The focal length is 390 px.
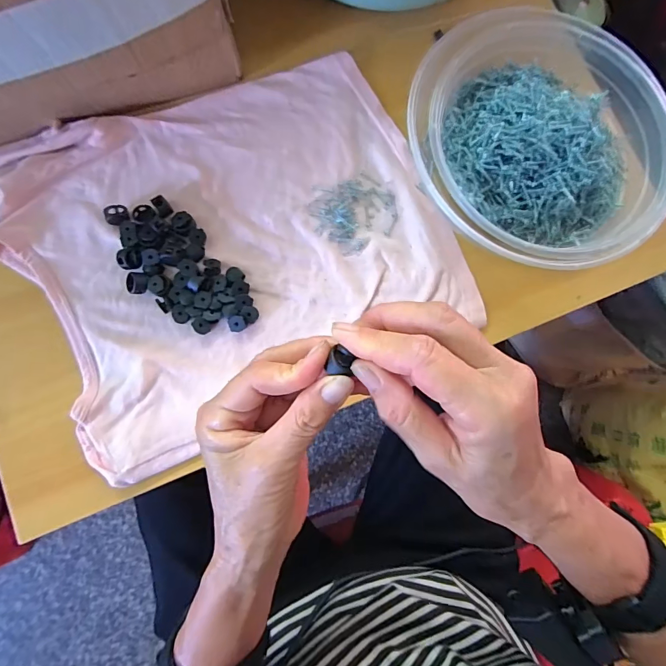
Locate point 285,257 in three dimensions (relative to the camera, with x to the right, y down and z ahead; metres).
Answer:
(-0.039, -0.063, 0.325)

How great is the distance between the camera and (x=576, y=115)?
0.943ft

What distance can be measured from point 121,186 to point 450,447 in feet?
1.06

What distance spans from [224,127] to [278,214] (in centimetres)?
9.1

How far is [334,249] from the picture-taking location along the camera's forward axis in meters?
0.33

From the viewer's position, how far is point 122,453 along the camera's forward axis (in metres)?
0.30

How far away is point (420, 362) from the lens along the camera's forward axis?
174 mm

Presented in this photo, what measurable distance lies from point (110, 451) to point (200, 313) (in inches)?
4.68

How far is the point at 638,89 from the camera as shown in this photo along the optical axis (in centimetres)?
32.0

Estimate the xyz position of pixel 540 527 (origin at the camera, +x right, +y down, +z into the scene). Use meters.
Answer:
(0.106, 0.099, 0.202)

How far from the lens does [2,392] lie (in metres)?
0.30

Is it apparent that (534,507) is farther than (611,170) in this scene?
No

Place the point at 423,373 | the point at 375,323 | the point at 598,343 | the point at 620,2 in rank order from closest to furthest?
the point at 423,373 < the point at 375,323 < the point at 598,343 < the point at 620,2

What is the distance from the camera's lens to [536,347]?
775 mm

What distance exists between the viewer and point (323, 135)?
0.34 m

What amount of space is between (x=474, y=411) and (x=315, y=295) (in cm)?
18.2

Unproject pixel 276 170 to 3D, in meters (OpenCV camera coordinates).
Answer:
(-0.048, -0.140, 0.334)

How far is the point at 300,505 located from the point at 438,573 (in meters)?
0.21

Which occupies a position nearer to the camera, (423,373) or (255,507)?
(423,373)

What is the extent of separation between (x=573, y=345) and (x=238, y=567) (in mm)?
683

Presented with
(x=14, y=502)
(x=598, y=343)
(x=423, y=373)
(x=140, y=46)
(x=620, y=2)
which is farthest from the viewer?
(x=620, y=2)

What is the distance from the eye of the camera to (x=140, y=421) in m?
0.30

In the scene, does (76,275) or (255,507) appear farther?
(76,275)
